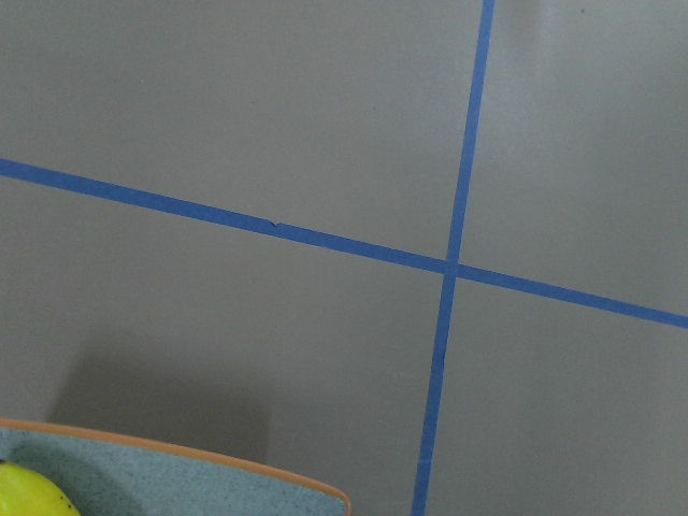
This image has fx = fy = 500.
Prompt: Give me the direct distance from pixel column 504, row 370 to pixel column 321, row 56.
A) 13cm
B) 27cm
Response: B)

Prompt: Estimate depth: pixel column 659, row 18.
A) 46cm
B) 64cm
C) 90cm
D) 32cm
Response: A)

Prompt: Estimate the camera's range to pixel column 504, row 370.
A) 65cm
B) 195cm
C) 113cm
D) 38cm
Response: D)

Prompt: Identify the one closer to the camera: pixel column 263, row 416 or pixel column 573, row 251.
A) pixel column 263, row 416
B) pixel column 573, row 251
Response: A)

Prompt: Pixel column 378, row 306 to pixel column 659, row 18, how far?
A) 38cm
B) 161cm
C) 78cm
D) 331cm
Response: A)

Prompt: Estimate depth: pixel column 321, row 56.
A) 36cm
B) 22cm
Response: A)

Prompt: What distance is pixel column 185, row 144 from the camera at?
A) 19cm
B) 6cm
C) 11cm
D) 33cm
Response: D)

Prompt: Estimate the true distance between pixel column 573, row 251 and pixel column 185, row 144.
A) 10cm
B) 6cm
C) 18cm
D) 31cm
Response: D)

